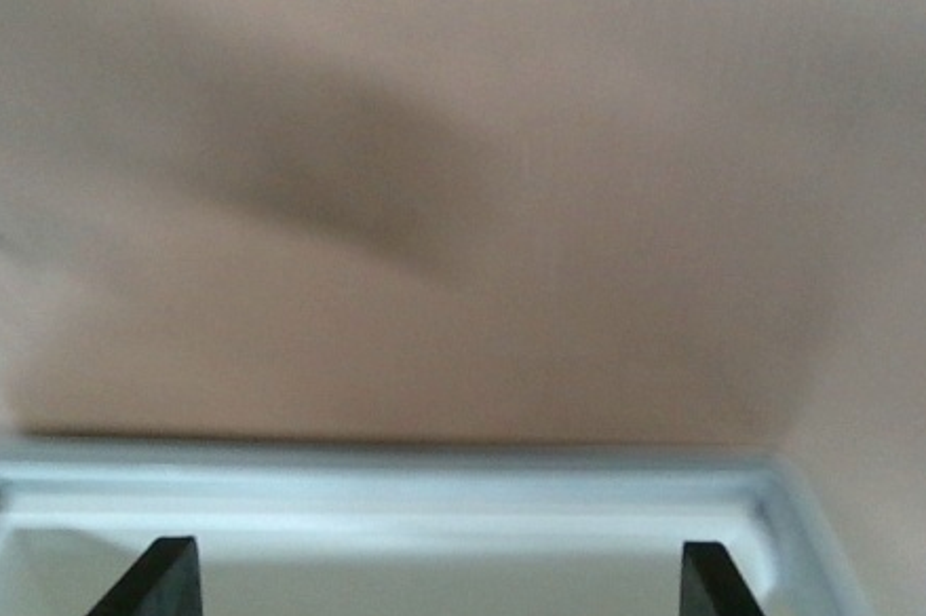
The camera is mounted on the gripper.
> Operator check: the pulled-out white drawer seen at (378, 473) left or right of TCP?
Pretty sure it's left.
> Quick check: fingertips to the pulled-out white drawer seen at (378, 473), along the approach axis, how far?
Roughly 11.3 cm.
